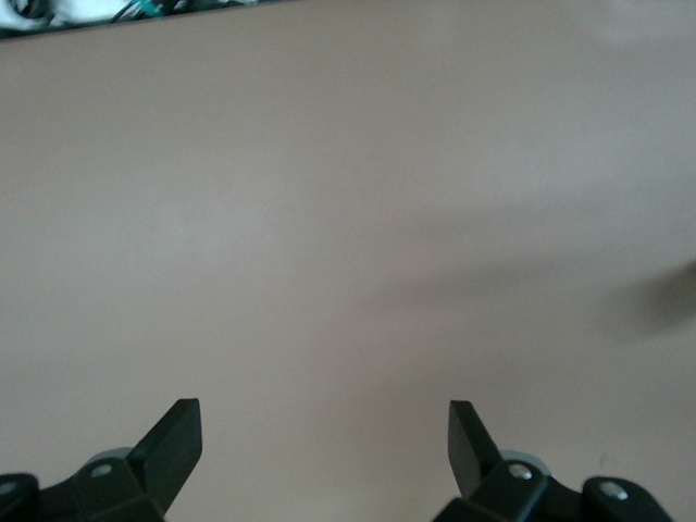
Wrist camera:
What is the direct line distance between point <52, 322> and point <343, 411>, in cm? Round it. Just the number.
41
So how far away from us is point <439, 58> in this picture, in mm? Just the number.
545
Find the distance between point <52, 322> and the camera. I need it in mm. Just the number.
561
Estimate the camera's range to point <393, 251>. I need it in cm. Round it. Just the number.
57
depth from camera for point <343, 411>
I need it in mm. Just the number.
586
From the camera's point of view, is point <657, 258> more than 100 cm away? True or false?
false
